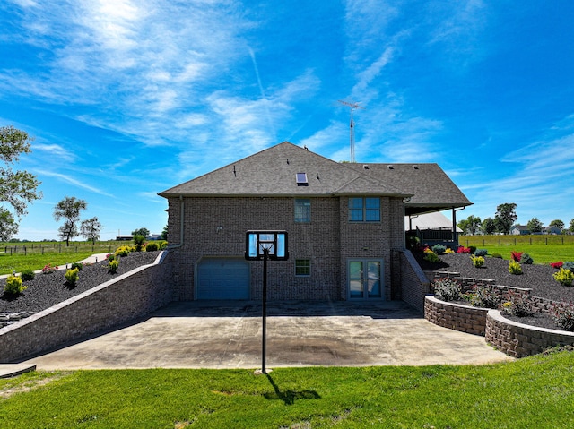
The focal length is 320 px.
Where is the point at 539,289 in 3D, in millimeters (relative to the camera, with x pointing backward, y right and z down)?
(-11672, 9236, 2756)

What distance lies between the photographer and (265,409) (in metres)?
5.34

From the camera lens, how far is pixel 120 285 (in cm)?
1194

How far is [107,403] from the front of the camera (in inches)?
221

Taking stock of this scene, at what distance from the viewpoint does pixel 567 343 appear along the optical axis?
7191mm

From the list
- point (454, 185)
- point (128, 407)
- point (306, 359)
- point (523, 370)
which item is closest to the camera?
point (128, 407)

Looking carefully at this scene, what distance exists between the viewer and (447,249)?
1852cm

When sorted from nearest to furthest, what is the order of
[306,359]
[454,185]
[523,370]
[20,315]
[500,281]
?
[523,370], [306,359], [20,315], [500,281], [454,185]

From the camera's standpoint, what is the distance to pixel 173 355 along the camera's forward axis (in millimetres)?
8375

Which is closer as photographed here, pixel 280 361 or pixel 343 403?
pixel 343 403

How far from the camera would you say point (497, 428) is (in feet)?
14.9

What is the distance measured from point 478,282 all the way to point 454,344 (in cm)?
503

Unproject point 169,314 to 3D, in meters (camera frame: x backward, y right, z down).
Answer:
(-13.20, -4.88, 4.15)

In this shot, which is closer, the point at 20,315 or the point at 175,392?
the point at 175,392

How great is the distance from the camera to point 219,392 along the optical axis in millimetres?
6078

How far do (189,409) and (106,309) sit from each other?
744 centimetres

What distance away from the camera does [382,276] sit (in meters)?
15.8

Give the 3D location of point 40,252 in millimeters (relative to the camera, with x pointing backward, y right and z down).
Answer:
(-41062, -31686, 4848)

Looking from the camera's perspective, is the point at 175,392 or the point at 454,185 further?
the point at 454,185

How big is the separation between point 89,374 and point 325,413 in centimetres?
522

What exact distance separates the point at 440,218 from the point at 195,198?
21.9 meters

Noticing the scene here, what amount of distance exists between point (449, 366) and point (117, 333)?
982cm

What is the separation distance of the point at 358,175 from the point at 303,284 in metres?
6.54
